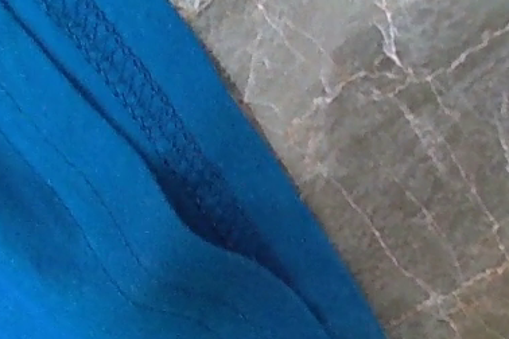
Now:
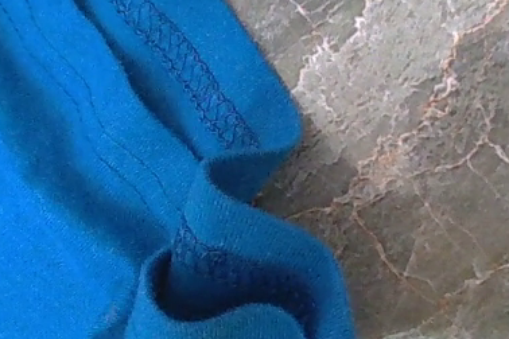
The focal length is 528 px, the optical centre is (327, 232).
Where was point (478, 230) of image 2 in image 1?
[323, 33]
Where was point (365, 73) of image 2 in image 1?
out of view
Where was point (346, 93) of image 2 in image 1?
out of view
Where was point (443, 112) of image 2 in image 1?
out of view
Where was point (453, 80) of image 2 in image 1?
out of view
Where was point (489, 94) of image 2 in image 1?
out of view
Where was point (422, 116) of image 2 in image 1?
out of view
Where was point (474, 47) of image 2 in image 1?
out of view
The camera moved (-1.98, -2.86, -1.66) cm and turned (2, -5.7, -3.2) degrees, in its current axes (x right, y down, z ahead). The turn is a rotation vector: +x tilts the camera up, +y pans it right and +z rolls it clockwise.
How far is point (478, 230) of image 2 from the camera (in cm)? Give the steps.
Match in image 1: (323, 33)
Lens distortion: small
Without the rotation = (323, 33) rotated by (-2, 5.7, 3.2) degrees = (386, 54)
Parallax in y = 54 − 230 = -176 px
Pixels from centre = 54 − 232 = -178 px
Depth = (focal length × move down − pixels from centre × move ahead) / parallax = (528 × (-2.86) − (-178) × (-1.66)) / (-176) = (-1510.08 − 295.48) / (-176) = -1805.56 / (-176) = 10.3 cm
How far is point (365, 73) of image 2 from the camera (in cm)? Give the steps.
Match in image 1: out of view, so can't triangulate
Depth ≈ 10.1 cm
